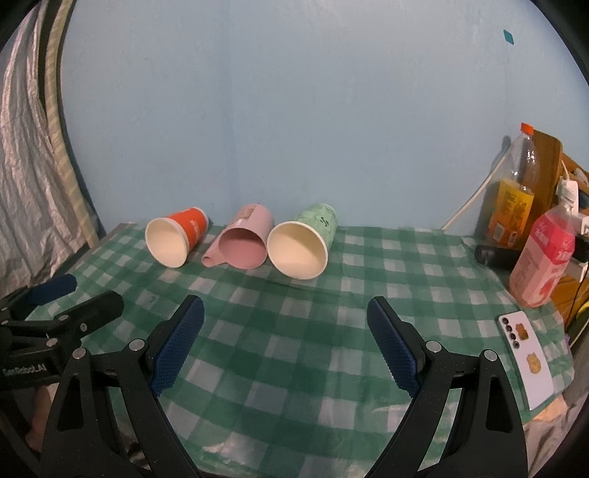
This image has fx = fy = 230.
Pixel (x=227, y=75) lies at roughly 302mm from the camera.
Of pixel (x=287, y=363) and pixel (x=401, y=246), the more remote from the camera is pixel (x=401, y=246).
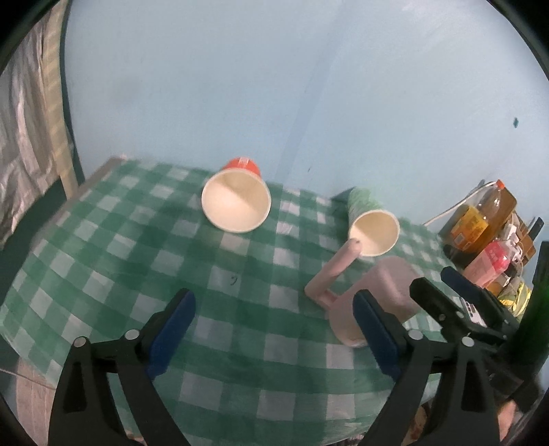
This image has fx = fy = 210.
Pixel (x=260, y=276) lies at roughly 245mm from the camera.
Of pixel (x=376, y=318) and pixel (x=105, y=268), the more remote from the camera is pixel (x=105, y=268).
